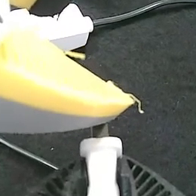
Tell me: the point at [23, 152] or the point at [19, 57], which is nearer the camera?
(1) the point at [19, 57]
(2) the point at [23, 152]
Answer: 1
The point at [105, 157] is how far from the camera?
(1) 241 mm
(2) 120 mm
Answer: 2
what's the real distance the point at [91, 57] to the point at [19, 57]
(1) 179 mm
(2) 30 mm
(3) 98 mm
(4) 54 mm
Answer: 1
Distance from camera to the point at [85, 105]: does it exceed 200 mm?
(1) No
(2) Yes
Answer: 1
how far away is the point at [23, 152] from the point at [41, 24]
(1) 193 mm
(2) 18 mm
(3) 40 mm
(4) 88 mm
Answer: 4
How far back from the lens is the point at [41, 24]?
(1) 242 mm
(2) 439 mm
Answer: 1
